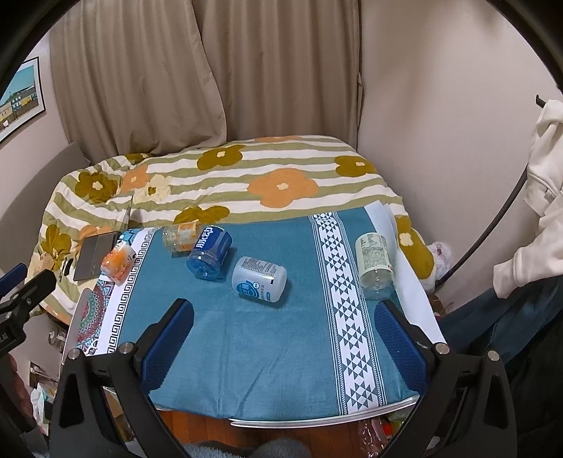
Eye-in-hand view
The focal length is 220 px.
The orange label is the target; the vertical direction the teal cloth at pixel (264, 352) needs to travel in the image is up.
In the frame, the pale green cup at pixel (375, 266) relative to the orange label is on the right.
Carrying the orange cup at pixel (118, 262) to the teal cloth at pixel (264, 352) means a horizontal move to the right in the frame.
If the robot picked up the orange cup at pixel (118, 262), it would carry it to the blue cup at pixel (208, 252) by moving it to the right in the frame.
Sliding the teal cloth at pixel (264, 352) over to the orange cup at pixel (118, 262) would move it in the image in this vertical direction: up.
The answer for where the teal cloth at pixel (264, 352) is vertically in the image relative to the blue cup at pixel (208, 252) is down.
